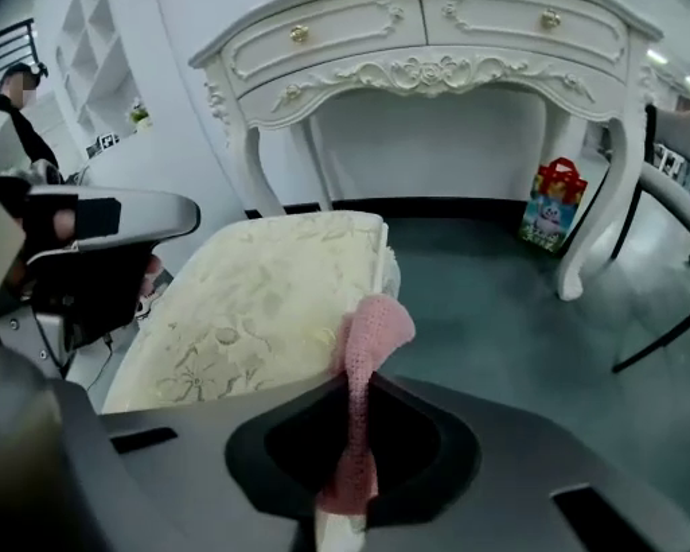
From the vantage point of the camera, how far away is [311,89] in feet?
0.978

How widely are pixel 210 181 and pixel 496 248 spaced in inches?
54.85

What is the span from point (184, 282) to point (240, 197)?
44.26 inches

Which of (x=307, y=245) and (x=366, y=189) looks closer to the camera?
(x=307, y=245)

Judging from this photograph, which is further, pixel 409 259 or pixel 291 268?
pixel 409 259

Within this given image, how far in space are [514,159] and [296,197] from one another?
1.009m

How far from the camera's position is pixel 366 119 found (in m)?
0.654

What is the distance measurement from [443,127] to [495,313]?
0.666 metres

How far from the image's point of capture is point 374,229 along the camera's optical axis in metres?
0.203

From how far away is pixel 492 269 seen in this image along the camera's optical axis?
0.609m

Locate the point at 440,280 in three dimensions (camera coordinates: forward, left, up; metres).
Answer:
(0.638, -0.320, -0.016)

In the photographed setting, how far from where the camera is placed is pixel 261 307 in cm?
14.7

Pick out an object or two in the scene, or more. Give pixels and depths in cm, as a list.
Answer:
- pink cloth (369, 339): 9.8 cm
- cushioned seat (258, 302): 15.1 cm

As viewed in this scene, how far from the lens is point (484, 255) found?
0.657m

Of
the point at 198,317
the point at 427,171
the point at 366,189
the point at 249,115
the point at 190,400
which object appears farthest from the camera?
the point at 366,189

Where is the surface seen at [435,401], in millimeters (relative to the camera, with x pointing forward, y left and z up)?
(67, -34, -49)

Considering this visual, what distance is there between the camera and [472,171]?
0.666 m

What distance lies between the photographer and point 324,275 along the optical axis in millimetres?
158
